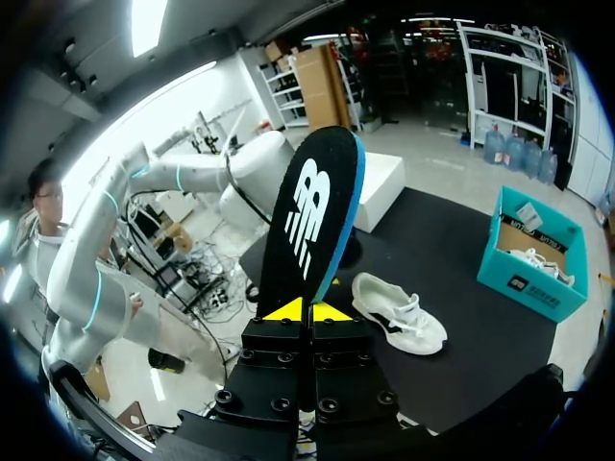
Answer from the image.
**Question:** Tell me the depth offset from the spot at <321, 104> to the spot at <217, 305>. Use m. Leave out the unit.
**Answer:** -1.47

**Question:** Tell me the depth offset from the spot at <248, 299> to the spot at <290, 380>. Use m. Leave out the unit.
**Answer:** -1.47

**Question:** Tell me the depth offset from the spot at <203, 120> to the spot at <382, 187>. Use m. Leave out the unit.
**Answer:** -0.62

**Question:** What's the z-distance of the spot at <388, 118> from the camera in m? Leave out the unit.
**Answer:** 3.43

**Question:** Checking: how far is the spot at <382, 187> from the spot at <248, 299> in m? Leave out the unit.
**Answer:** 1.36

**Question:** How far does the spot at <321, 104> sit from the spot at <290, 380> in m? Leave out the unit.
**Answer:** 3.78

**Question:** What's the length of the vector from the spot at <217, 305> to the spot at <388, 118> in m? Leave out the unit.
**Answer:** 4.17

